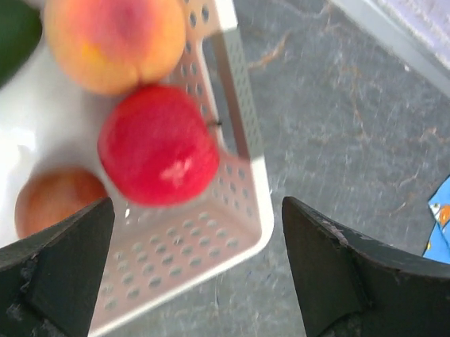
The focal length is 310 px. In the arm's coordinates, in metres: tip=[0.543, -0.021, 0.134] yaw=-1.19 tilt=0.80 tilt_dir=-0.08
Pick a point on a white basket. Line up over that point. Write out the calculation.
White basket: at (167, 250)
Going straight down, the gripper lands at: (171, 186)
Offset right in the image ≈ 0.011 m
Offset up in the image ≈ -0.061 m
Image right, in the arm's axes = (cos(yaw), sin(yaw)) = (cos(-1.19), sin(-1.19)) = (0.372, -0.928)
Image up, in the arm's axes = (-sin(yaw), cos(yaw)) = (0.928, 0.372)
Move = offset right × image right + offset up × image up = 0.011 × (0.372, -0.928) + (-0.061) × (0.928, 0.372) = (-0.053, -0.033) m
New position = tip + move = (0.543, -0.021) + (-0.053, -0.033) = (0.490, -0.054) m
Length of the move = √((-0.053)² + (-0.033)²) = 0.062 m
Lined up before moving (within 0.02 m)? 0.062 ≥ 0.02, so no
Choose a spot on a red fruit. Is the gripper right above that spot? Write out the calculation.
Red fruit: at (158, 151)
Going straight down, the gripper lands at: (171, 186)
Offset right in the image ≈ -0.008 m
Offset up in the image ≈ 0.021 m
Image right, in the arm's axes = (cos(yaw), sin(yaw)) = (cos(-1.19), sin(-1.19)) = (0.372, -0.928)
Image up, in the arm's axes = (-sin(yaw), cos(yaw)) = (0.928, 0.372)
Move = offset right × image right + offset up × image up = -0.008 × (0.372, -0.928) + 0.021 × (0.928, 0.372) = (0.017, 0.015) m
New position = tip + move = (0.543, -0.021) + (0.017, 0.015) = (0.560, -0.006) m
Length of the move = √(0.017² + 0.015²) = 0.023 m
Lined up (within 0.02 m)? 0.023 ≥ 0.02, so no
